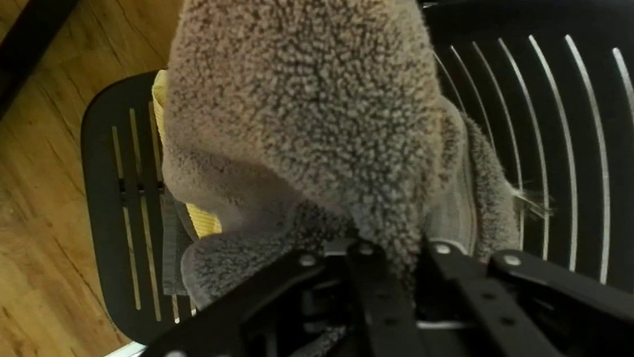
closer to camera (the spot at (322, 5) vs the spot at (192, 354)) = spot at (192, 354)
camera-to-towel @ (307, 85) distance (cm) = 12.2
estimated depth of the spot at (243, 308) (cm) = 9.8
